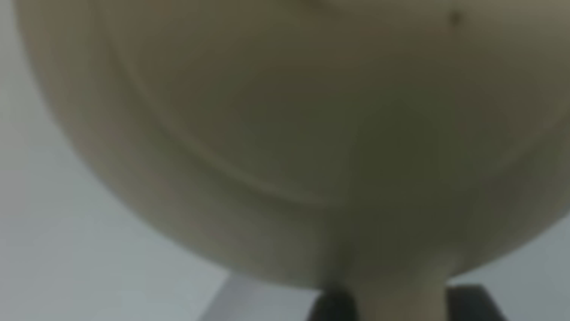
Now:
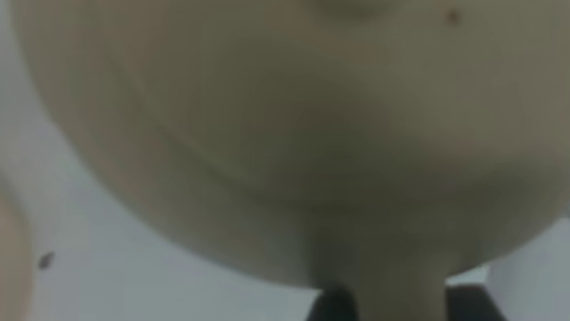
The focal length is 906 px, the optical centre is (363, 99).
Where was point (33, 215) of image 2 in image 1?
out of view
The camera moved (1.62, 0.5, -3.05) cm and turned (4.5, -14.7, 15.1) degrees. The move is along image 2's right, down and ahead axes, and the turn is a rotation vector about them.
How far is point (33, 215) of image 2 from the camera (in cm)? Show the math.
Same point in image 1: out of view, so can't triangulate
Estimated depth ≈ 24.6 cm
